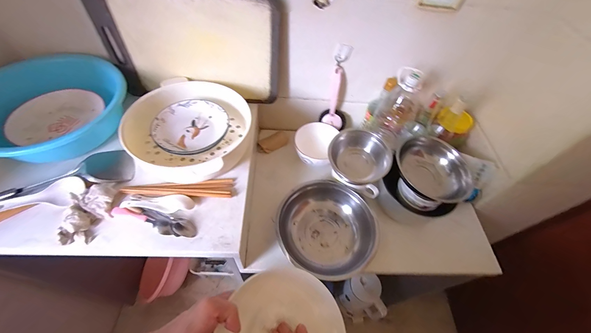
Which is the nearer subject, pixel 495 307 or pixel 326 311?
pixel 326 311

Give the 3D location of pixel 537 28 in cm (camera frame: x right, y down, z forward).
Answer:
(55.2, -31.4, 57.1)

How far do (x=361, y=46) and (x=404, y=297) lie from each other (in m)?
1.078

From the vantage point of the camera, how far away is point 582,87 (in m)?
0.524

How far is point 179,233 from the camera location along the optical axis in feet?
1.681

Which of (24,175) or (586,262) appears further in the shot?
(586,262)

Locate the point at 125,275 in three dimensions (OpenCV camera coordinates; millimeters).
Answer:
(-618, 395, 910)

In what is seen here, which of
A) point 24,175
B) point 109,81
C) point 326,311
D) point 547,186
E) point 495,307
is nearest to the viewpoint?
point 326,311

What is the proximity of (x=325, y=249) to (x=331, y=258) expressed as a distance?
0.027 m

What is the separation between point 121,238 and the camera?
50.2 centimetres

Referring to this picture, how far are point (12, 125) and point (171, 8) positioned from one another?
1.512ft

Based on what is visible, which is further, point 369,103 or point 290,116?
point 290,116

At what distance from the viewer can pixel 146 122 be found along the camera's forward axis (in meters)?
0.621

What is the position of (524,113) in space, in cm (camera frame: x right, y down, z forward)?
(58.3, -13.6, 63.9)

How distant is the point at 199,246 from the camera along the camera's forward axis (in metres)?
0.506

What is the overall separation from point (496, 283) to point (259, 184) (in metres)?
1.362

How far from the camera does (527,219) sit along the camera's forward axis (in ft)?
2.787

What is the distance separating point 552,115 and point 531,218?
17.43 inches

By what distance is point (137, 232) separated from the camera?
0.506 meters

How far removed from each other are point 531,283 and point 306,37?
4.840 feet

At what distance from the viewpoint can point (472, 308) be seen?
4.278 ft

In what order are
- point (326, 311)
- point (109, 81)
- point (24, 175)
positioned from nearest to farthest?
point (326, 311) → point (24, 175) → point (109, 81)

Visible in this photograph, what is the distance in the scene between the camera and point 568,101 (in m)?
0.548
